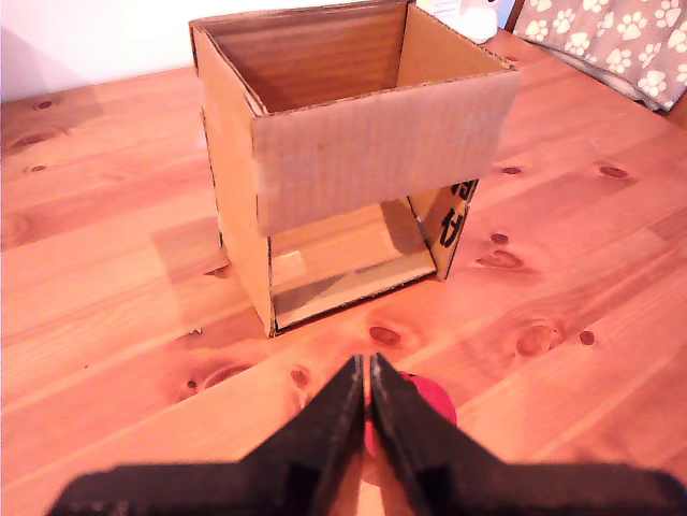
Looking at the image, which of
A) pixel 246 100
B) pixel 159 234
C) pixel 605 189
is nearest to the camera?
pixel 246 100

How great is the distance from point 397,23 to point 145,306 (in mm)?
267

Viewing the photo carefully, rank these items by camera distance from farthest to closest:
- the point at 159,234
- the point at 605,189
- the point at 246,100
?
1. the point at 605,189
2. the point at 159,234
3. the point at 246,100

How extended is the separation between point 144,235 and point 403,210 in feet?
0.700

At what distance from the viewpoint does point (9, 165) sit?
0.452 m

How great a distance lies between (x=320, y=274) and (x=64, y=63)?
40.6 centimetres

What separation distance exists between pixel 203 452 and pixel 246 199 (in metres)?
0.150

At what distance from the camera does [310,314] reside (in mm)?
344

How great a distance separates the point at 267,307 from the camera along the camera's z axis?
1.057ft

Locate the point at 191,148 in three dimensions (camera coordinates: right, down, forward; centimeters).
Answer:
(-15.6, -11.4, 48.7)

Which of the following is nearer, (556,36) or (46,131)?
(46,131)

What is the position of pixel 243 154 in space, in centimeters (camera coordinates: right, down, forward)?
(-5.5, -5.7, 25.8)

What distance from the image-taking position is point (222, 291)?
0.366 m

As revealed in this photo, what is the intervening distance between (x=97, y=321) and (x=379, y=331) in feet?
0.653

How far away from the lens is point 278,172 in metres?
0.235

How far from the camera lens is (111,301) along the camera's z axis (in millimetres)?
354

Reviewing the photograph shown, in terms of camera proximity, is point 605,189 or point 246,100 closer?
point 246,100

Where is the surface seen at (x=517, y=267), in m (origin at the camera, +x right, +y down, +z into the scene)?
(0.142, 0.004, 0.404)

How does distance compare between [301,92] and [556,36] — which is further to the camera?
[556,36]

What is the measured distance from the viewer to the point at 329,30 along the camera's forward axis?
0.312m

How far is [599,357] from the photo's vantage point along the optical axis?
1.145 feet

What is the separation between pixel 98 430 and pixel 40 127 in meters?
0.354

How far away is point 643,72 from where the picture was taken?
62.5 centimetres
